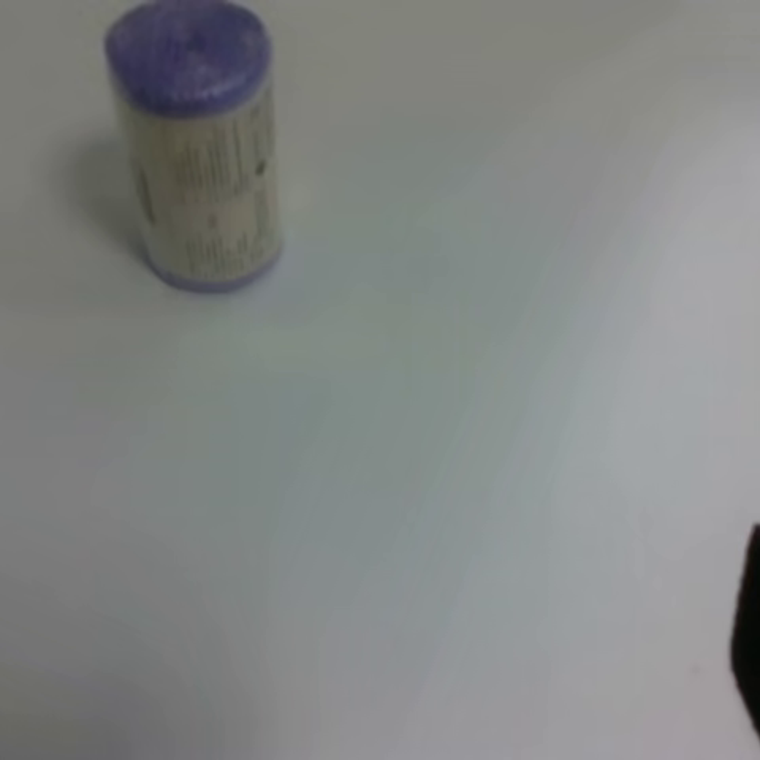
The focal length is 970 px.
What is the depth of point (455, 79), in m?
0.543
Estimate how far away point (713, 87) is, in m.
0.549
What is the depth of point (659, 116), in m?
0.535
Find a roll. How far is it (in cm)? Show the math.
Location: (198, 146)
Edges: (127, 148), (274, 141)
Apparent size = √((274 - 127)² + (148 - 141)²) = 147 px
True size ≈ 5.8 cm
Distance = focal length · true size / apparent size = 970 · 5.8 / 147 = 38.3 cm
